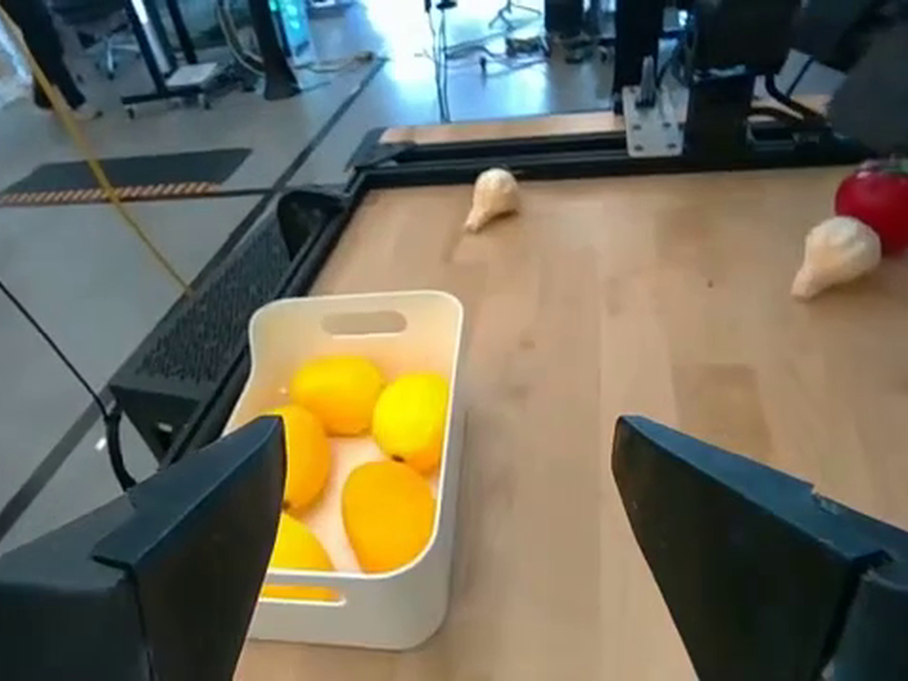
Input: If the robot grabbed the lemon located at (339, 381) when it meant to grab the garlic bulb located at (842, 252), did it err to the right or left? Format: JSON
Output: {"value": "left"}
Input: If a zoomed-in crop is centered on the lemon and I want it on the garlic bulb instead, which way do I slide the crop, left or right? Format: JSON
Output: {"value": "right"}
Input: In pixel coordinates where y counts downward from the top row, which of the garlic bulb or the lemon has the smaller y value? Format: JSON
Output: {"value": "the garlic bulb"}
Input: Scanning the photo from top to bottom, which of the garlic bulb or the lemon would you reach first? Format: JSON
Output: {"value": "the garlic bulb"}
